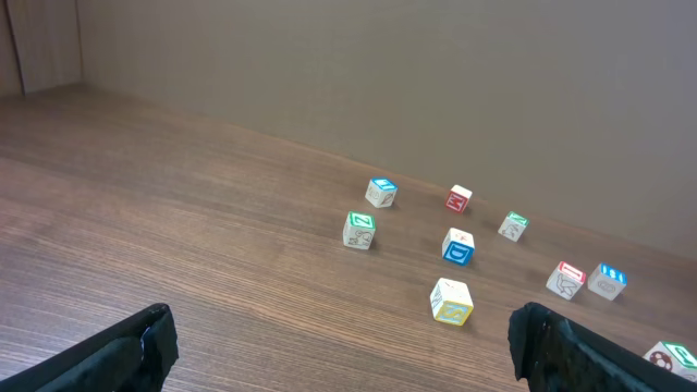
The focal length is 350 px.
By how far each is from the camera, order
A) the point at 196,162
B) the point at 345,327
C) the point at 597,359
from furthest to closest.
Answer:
the point at 196,162 → the point at 345,327 → the point at 597,359

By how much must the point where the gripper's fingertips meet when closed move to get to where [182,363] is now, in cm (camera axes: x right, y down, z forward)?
(-11.7, 8.3, 15.0)

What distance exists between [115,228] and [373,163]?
1.335ft

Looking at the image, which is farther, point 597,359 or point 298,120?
point 298,120

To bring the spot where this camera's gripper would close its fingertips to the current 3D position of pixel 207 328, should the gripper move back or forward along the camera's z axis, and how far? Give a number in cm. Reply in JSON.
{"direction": "forward", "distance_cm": 17.8}

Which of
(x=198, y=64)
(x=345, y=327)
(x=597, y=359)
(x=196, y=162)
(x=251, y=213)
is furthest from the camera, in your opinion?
(x=198, y=64)

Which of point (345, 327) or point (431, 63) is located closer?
point (345, 327)

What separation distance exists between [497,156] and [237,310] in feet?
1.594

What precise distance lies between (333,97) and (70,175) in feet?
1.232

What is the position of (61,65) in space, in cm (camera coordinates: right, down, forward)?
(-48.3, -22.0, 58.5)

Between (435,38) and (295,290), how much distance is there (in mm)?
420

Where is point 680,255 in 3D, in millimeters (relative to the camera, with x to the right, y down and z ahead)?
(598, 106, 635)

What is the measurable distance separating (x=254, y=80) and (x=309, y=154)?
0.507 feet

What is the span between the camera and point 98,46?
0.602 metres

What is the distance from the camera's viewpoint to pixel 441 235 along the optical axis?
48.5 centimetres

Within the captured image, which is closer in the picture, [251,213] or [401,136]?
[251,213]

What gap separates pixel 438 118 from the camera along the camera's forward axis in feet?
1.909

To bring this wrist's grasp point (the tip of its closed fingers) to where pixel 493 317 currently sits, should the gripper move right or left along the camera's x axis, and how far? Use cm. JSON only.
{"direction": "right", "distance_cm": 15.2}

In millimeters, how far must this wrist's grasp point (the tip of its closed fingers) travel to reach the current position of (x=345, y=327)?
228

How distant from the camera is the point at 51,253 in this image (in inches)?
11.67

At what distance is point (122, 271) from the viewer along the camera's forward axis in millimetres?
298

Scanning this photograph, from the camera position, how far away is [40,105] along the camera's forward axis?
0.516m

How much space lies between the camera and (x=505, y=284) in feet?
1.397

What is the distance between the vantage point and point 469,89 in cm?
55.5

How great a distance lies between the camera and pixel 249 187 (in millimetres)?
464

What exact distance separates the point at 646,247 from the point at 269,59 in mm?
742

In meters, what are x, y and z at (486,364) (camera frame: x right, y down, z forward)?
(0.121, 0.149, 0.312)
